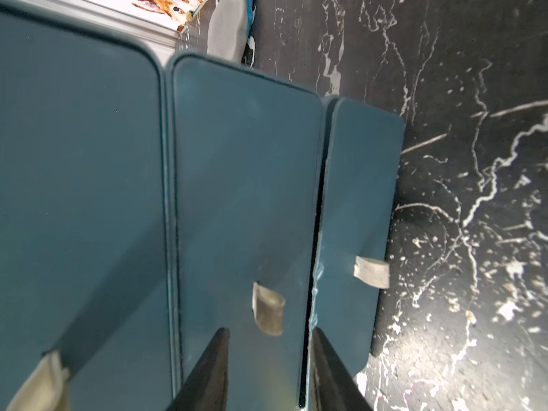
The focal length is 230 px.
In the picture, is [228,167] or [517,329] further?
[517,329]

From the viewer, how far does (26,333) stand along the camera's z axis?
0.207 feet

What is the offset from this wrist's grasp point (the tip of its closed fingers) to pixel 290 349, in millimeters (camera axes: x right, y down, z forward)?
(11, 25, 35)

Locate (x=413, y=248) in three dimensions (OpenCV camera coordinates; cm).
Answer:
(9.6, 2.8, 15.9)

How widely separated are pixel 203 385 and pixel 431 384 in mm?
169

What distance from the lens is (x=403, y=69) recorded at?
15.6cm

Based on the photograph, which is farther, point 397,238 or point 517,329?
point 397,238

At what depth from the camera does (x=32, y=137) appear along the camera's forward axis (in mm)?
57

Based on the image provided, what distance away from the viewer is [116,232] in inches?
2.81

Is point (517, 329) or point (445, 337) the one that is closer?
point (517, 329)

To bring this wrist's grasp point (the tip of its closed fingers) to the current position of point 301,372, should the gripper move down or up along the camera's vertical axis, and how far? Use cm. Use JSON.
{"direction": "down", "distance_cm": 4.3}

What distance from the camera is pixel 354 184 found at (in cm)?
13.4

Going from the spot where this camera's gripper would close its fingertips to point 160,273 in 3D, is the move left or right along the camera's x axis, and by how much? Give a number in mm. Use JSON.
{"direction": "left", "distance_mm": 39}

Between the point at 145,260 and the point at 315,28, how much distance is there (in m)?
0.232

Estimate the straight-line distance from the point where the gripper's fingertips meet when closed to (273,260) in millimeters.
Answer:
31

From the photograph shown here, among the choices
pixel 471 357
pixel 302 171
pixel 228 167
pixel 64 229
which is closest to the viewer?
pixel 64 229

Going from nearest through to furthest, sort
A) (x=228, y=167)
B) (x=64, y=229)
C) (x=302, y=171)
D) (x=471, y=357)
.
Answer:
1. (x=64, y=229)
2. (x=228, y=167)
3. (x=302, y=171)
4. (x=471, y=357)

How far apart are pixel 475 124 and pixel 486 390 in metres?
0.141

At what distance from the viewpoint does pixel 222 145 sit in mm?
86

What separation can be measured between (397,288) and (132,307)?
0.168 m

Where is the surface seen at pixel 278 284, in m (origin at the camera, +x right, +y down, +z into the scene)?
(0.002, 0.037, 0.115)

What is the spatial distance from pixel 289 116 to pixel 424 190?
108mm

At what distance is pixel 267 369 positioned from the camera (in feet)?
0.400

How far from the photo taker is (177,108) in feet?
0.247

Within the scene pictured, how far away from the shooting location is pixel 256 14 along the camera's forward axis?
11.28 inches

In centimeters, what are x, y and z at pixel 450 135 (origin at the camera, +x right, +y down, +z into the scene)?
(10.4, -3.9, 13.8)

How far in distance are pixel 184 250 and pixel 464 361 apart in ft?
0.571
